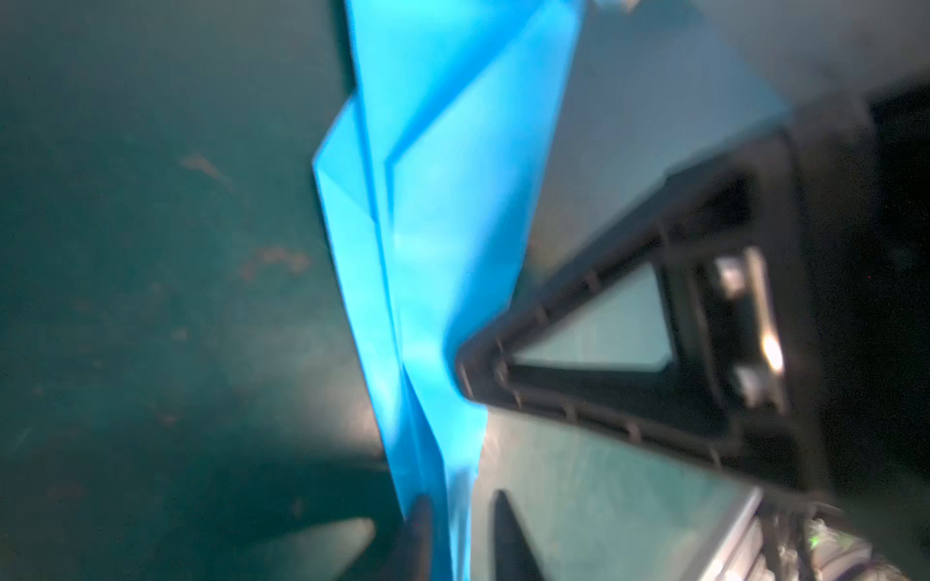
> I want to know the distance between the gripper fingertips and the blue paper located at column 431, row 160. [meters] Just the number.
0.090
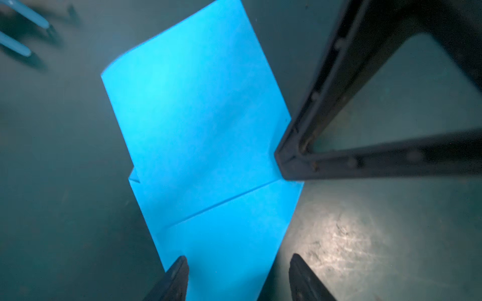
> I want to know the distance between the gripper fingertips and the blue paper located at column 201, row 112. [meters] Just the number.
0.090
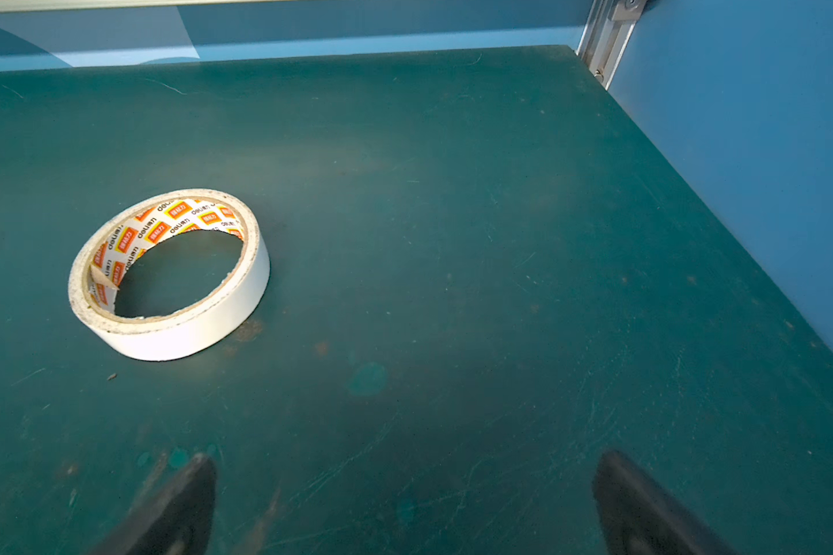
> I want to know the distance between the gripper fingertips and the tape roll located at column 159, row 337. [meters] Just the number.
0.137
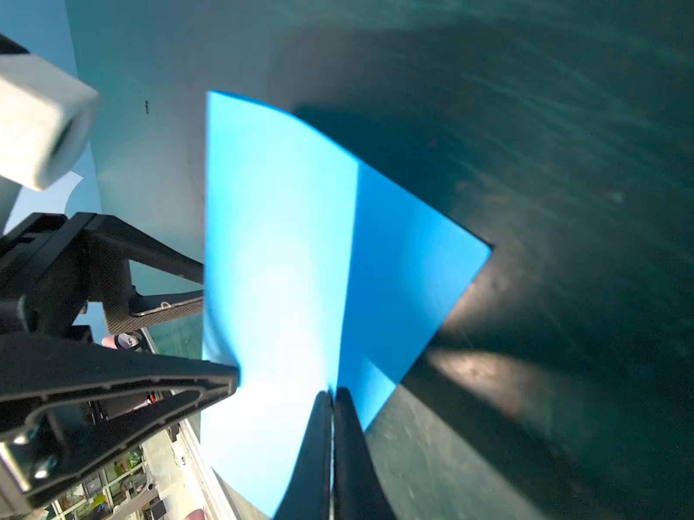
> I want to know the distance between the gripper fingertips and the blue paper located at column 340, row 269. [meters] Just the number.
0.043
